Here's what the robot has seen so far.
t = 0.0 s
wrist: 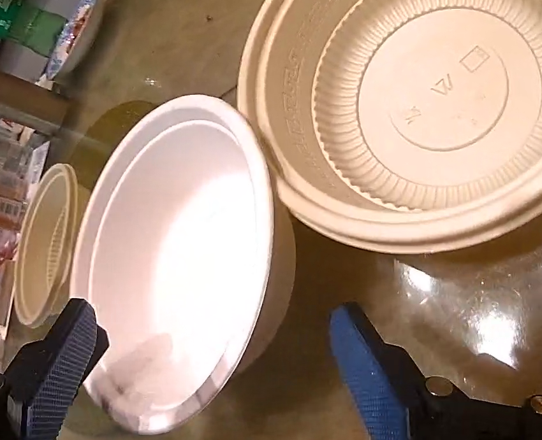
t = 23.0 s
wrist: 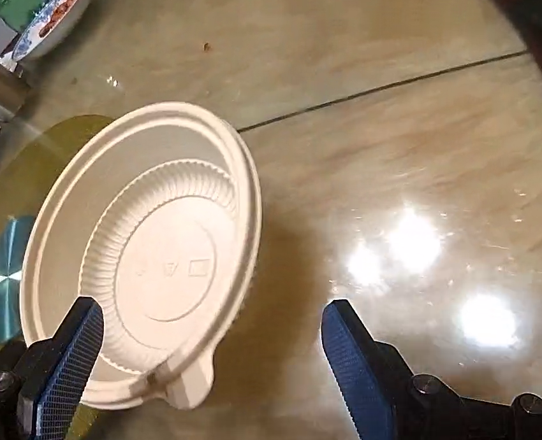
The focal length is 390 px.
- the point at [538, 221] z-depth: 0.16 meters
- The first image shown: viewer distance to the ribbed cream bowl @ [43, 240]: 0.34 meters
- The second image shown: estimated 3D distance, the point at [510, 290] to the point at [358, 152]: 0.11 meters
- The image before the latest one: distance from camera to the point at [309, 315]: 0.20 meters
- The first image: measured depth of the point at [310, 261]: 0.21 meters
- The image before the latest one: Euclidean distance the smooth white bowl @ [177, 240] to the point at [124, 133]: 0.19 meters
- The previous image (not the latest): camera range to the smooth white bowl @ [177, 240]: 0.21 meters
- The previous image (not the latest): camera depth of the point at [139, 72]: 0.41 meters
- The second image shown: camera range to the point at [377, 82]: 0.23 meters
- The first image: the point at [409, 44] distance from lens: 0.16 meters
